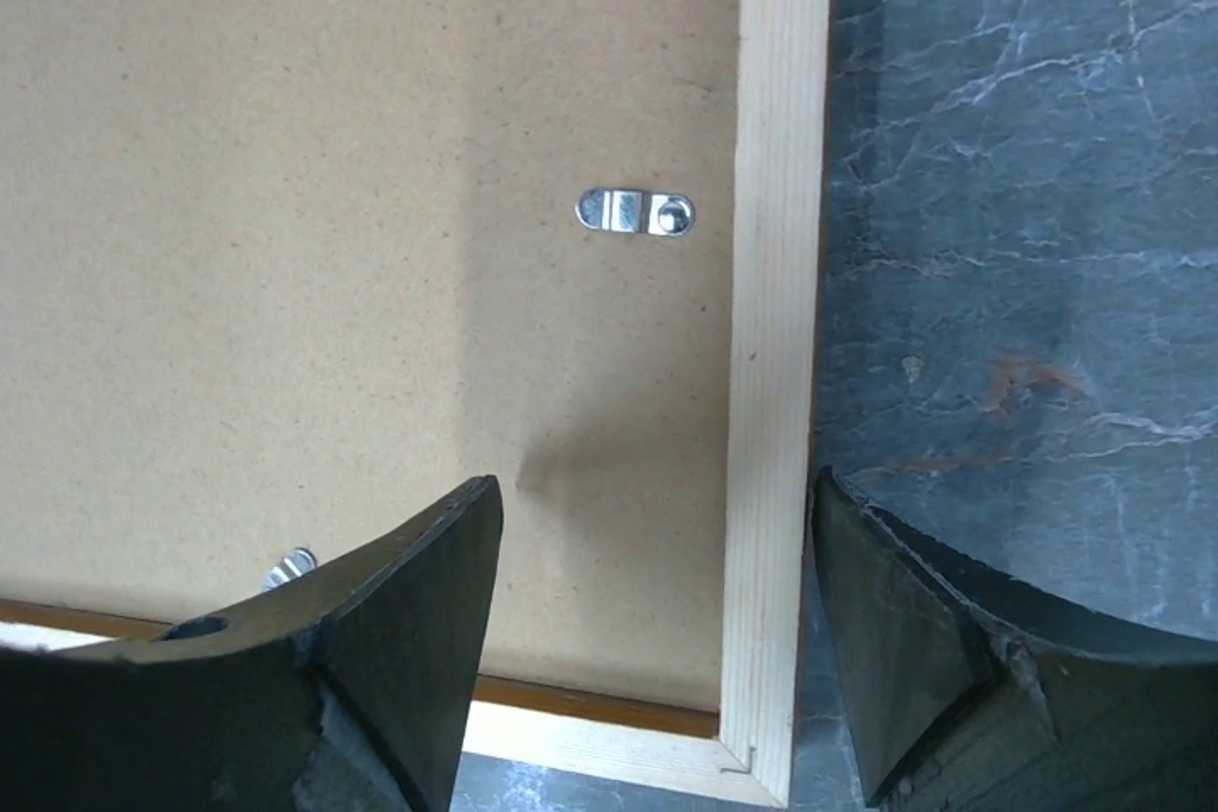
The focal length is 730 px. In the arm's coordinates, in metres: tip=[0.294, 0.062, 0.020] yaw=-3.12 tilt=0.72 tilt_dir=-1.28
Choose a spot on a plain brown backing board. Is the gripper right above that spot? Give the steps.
Plain brown backing board: pixel (300, 317)
Where the gripper would land: (666, 476)
Offset right in the picture ~ -0.088 m
Offset up in the picture ~ 0.034 m
Picture right, in the arm's axes = (cos(yaw), sin(yaw)) = (cos(-3.12), sin(-3.12)) = (-1.000, -0.022)
Picture up, in the arm's axes = (-sin(yaw), cos(yaw)) = (0.022, -1.000)
Move = offset right * picture right + offset up * picture up = -0.088 * (-1.000, -0.022) + 0.034 * (0.022, -1.000) = (0.089, -0.032) m
New position = tip + move = (0.294, 0.062) + (0.089, -0.032) = (0.383, 0.030) m
Length of the move = sqrt(0.089**2 + (-0.032)**2) = 0.095 m
Lined up (within 0.02 m)? 0.095 >= 0.02, so no
